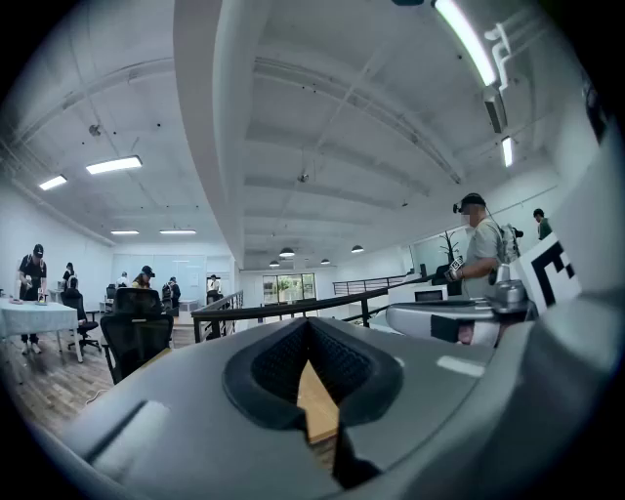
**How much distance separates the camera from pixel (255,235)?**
It's roughly 599.5 cm from the lens.

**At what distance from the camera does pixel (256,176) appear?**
328.2 cm or so.

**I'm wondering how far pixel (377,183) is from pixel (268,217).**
371.5 cm or so.

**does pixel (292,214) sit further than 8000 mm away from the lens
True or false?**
false

